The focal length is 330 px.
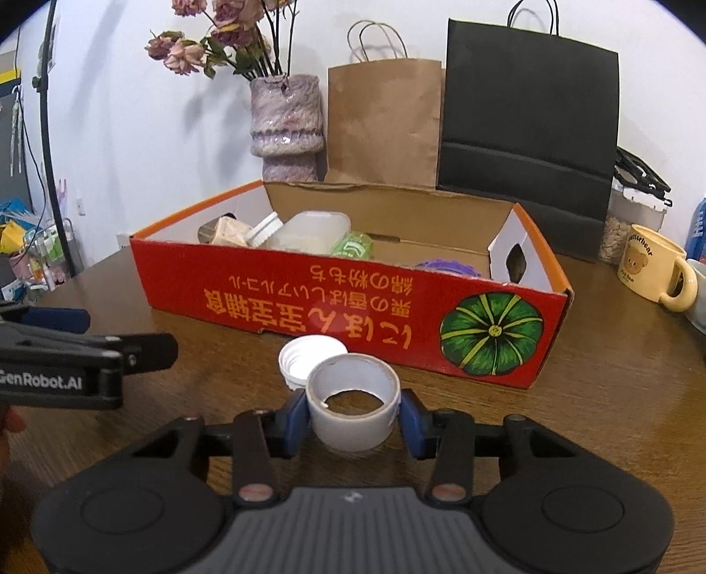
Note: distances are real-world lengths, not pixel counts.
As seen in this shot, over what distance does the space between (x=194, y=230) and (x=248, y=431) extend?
0.286 m

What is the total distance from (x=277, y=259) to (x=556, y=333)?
0.558ft

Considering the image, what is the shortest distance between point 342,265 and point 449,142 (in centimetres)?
34.0

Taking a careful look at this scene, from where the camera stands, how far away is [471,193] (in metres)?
0.423

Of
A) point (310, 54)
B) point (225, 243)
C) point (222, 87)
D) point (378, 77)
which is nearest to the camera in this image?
point (225, 243)

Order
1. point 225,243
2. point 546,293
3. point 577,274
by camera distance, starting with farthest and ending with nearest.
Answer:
1. point 577,274
2. point 225,243
3. point 546,293

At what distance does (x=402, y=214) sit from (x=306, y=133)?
0.263 meters

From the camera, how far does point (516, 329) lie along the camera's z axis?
6.60 inches

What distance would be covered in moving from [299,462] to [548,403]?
0.155 metres

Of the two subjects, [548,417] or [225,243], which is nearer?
[548,417]

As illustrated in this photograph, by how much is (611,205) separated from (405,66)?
0.379 metres

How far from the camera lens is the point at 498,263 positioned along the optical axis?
0.311 meters

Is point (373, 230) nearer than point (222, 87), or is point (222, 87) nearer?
point (373, 230)

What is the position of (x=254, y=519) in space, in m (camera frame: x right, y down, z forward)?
(-0.017, 0.035, 0.048)

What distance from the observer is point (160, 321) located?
253 millimetres

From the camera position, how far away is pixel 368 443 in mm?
131

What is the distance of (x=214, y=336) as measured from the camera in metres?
0.237

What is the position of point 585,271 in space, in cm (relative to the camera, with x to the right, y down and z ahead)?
(30.9, -6.4, 35.6)

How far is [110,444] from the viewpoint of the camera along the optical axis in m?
0.145

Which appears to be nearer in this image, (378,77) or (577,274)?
(577,274)

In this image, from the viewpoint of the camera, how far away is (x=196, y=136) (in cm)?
68.3

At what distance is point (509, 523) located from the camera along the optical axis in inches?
1.73

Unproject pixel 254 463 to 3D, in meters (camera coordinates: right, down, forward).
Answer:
(-0.023, 0.033, 0.067)
